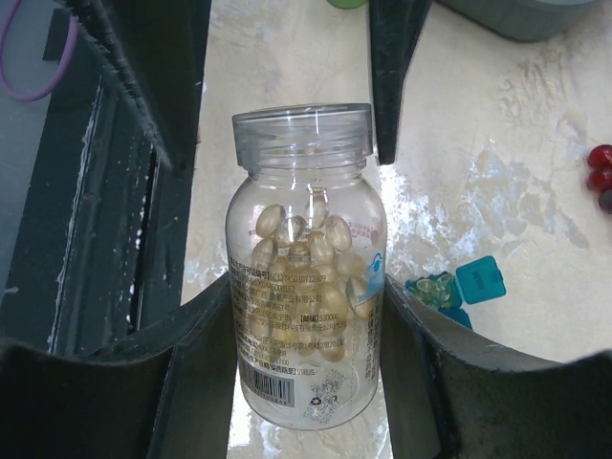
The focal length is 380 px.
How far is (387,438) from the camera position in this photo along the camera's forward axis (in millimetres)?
276

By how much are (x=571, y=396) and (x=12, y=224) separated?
41.8cm

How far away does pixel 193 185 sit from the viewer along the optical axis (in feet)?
1.124

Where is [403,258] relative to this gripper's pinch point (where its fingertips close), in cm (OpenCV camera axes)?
(7.6, 0.1, 16.3)

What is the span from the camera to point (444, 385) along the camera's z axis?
0.072 metres

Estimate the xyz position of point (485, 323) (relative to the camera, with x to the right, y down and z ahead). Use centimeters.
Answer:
(13.5, 6.9, 29.4)

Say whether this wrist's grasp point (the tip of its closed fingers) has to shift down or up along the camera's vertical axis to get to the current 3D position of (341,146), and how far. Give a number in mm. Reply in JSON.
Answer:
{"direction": "up", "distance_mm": 41}

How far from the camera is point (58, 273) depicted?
0.319 meters

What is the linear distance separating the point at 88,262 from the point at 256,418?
19.4 cm

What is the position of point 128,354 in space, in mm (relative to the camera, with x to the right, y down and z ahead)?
(-34, 22, 69)

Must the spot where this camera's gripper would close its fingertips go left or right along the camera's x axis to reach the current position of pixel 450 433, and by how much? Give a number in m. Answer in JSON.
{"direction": "right", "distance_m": 0.027}

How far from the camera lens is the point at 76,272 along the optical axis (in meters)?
0.320

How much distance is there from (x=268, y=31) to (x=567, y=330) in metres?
0.386

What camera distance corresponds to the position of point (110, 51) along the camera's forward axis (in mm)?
107

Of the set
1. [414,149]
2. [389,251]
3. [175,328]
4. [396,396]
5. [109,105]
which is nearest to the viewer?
[175,328]

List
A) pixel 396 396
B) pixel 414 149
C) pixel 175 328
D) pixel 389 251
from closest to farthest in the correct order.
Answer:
1. pixel 175 328
2. pixel 396 396
3. pixel 389 251
4. pixel 414 149

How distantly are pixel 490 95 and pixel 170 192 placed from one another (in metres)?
0.309

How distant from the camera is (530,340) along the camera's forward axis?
0.947 ft

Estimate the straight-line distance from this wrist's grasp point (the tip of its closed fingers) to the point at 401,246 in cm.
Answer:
18.2

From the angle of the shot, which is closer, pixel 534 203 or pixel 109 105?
pixel 534 203

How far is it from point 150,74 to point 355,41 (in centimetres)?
30.9

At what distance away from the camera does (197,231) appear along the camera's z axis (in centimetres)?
33.0

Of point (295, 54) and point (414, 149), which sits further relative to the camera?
point (295, 54)

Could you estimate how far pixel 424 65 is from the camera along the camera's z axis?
36.2cm

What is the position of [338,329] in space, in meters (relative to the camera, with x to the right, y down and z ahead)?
(0.007, 0.026, 0.106)

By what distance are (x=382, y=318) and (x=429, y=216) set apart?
0.214 meters

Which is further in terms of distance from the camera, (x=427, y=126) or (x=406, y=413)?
(x=427, y=126)
